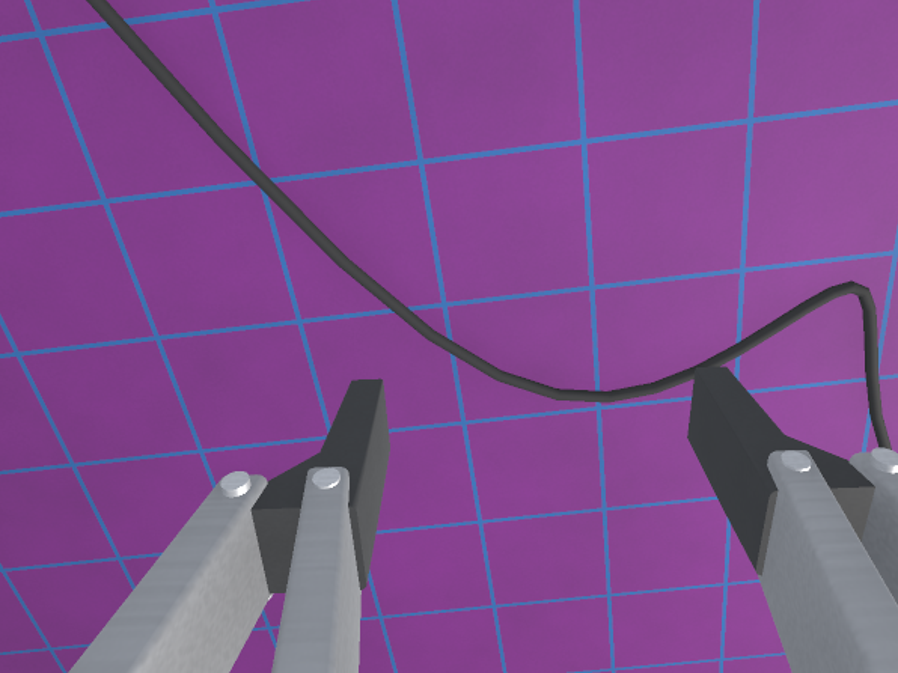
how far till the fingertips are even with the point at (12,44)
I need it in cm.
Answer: 3.7 cm along the approach axis.
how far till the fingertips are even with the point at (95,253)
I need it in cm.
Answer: 3.9 cm along the approach axis.
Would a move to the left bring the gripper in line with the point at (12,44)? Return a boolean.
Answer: true
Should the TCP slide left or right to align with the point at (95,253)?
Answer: Left.
